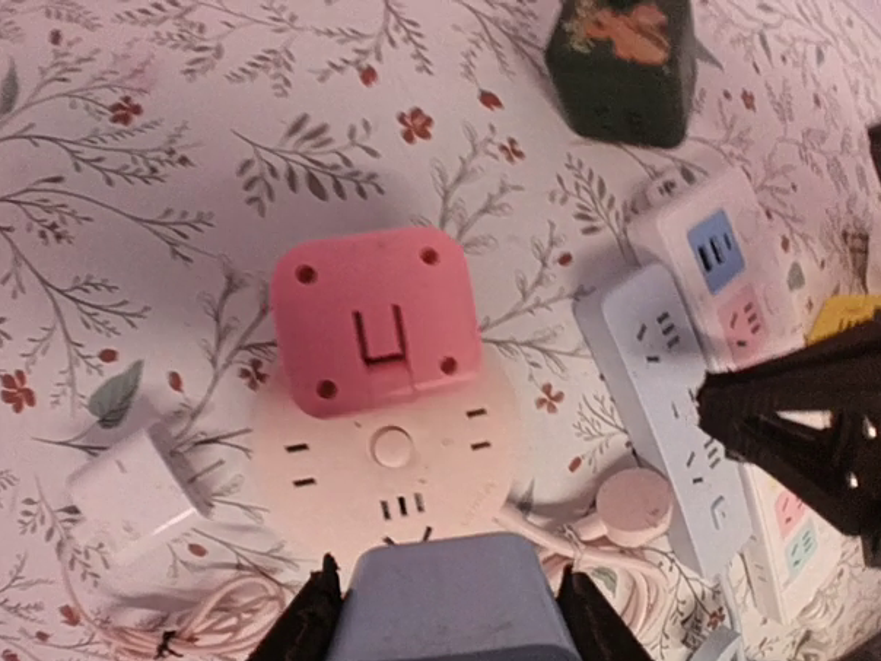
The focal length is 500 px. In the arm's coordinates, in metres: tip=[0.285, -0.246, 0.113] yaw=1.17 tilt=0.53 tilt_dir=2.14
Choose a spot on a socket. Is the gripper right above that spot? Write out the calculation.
Socket: pixel (635, 324)
Spot straight below the gripper: (449, 595)
Offset right in the image ≈ 0.111 m
Offset up in the image ≈ 0.058 m
Image right, in the arm's axes = (cos(yaw), sin(yaw)) = (cos(1.17), sin(1.17)) = (0.390, 0.921)
Image up, in the arm's axes = (-sin(yaw), cos(yaw)) = (-0.921, 0.390)
Move = offset right × image right + offset up × image up = 0.111 × (0.390, 0.921) + 0.058 × (-0.921, 0.390) = (-0.010, 0.125) m
New position = tip + move = (0.285, -0.246) + (-0.010, 0.125) = (0.275, -0.121) m
Distance to move = √((-0.010)² + 0.125²) = 0.125 m
Lined up (within 0.02 m)? 0.125 ≥ 0.02, so no
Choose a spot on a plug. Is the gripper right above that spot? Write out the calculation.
Plug: pixel (152, 509)
Spot straight below the gripper: (449, 595)
Offset right in the image ≈ -0.083 m
Offset up in the image ≈ -0.008 m, after correcting for the viewing angle (in raw pixels, the point is above the landing spot)
Image right, in the arm's axes = (cos(yaw), sin(yaw)) = (cos(1.17), sin(1.17)) = (0.390, 0.921)
Image up, in the arm's axes = (-sin(yaw), cos(yaw)) = (-0.921, 0.390)
Move = offset right × image right + offset up × image up = -0.083 × (0.390, 0.921) + (-0.008) × (-0.921, 0.390) = (-0.025, -0.080) m
New position = tip + move = (0.285, -0.246) + (-0.025, -0.080) = (0.260, -0.326) m
Distance to move = √((-0.025)² + (-0.080)²) = 0.084 m
Lined up (within 0.02 m)? 0.084 ≥ 0.02, so no
